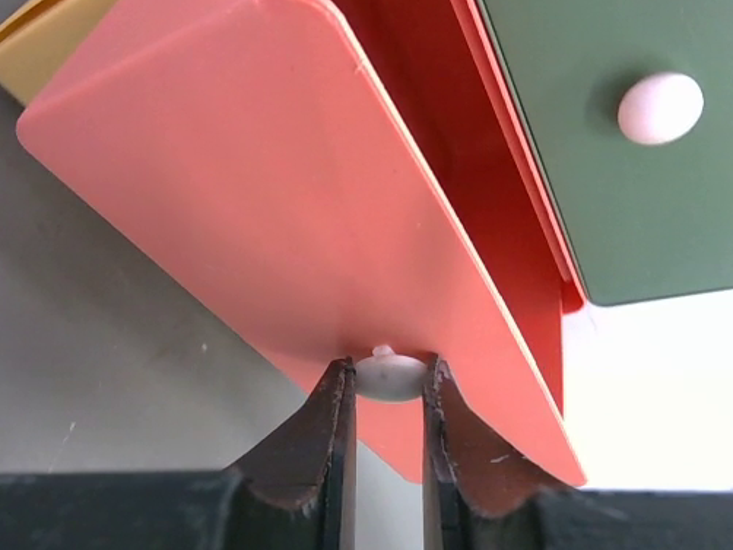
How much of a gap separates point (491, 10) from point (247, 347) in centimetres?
17.9

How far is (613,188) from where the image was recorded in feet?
0.598

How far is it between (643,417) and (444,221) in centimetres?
62.9

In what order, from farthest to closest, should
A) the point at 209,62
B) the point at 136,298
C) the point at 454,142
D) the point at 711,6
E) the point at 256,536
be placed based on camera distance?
the point at 454,142, the point at 136,298, the point at 711,6, the point at 209,62, the point at 256,536

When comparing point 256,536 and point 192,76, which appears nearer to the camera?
point 256,536

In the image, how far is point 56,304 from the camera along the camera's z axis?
18.8cm

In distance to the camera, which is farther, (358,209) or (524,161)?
(524,161)

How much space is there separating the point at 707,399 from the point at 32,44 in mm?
666

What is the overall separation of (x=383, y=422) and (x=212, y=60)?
11.5 cm

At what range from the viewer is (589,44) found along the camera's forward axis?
5.89 inches

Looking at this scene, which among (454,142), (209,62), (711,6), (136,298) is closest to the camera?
(209,62)

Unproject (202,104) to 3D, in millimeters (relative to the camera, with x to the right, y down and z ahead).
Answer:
(-27, -28, 97)

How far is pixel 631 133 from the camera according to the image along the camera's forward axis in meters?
0.160

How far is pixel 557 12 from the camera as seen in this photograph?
0.145 m

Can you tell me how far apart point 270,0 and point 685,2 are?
0.111 meters

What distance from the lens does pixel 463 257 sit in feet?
0.384

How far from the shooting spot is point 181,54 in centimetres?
9.1

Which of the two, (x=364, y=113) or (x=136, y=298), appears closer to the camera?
(x=364, y=113)

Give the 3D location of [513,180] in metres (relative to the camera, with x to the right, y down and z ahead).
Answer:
(0.078, -0.050, 0.304)

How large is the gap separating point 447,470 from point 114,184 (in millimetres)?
84

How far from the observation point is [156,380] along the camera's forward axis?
0.216 m

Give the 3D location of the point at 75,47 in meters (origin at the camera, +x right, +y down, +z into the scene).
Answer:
(-0.083, -0.065, 0.167)

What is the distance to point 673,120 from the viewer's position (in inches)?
6.04
